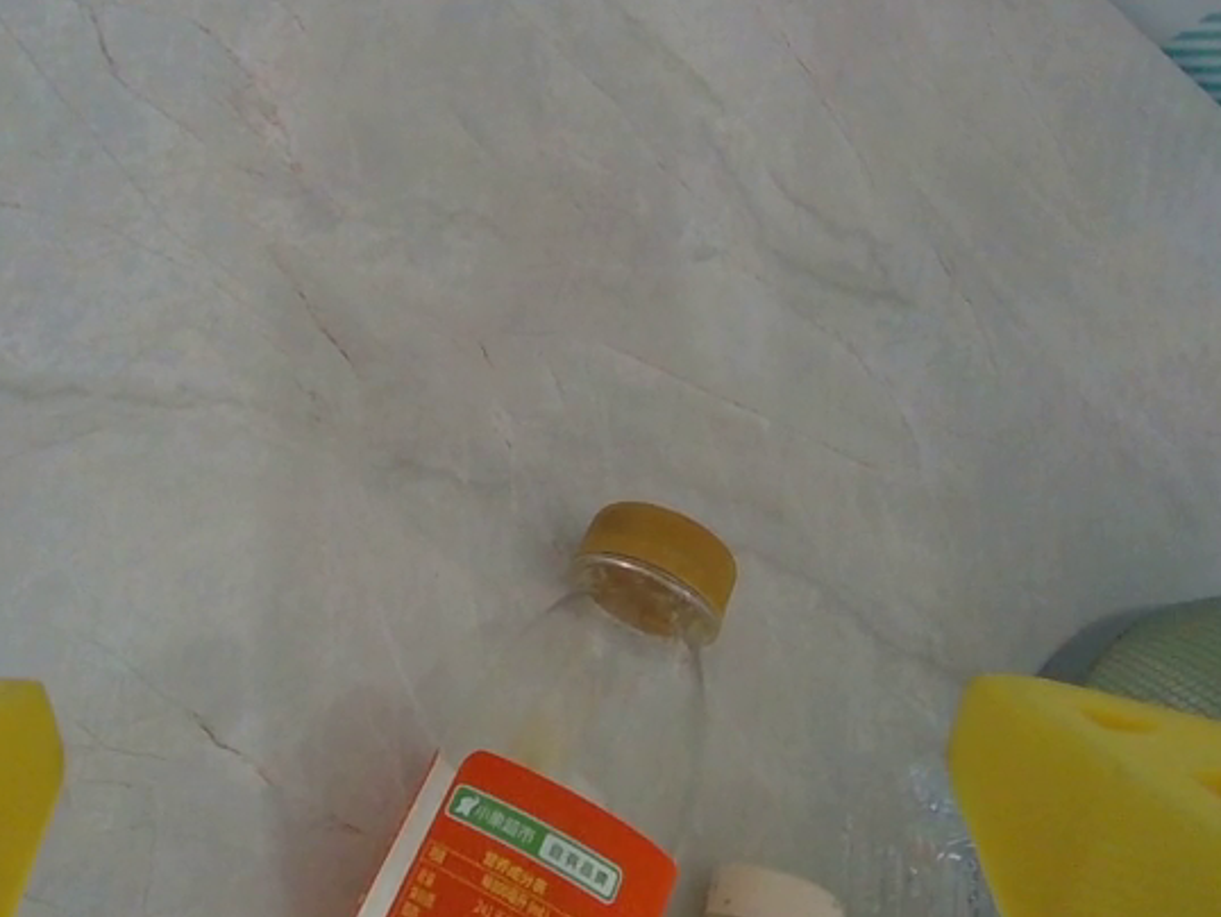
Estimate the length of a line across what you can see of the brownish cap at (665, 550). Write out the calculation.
True size ≈ 3.8 cm
Opposite edges: (594, 517), (734, 582)
Size in the image = √((734 - 594)² + (582 - 517)²) = 154 px
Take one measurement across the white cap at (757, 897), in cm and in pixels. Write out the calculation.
True size ≈ 3.0 cm
Opposite edges: (709, 897), (834, 897)
Size in the image = 834 - 709 = 125 px
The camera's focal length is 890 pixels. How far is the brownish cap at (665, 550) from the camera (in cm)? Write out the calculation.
Distance = focal length · true size / size in the image = 890 · 3.8 / 154 = 22.0 cm
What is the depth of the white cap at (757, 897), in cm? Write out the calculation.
Distance = focal length · true size / size in the image = 890 · 3.0 / 125 = 21.4 cm
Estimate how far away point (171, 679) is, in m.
0.208
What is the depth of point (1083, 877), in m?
0.074
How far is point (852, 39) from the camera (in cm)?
35.4
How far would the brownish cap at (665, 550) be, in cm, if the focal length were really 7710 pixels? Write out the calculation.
Distance = focal length · true size / size in the image = 7710 · 3.8 / 154 = 190.2 cm
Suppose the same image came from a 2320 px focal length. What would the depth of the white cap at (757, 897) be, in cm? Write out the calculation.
Distance = focal length · true size / size in the image = 2320 · 3.0 / 125 = 55.7 cm
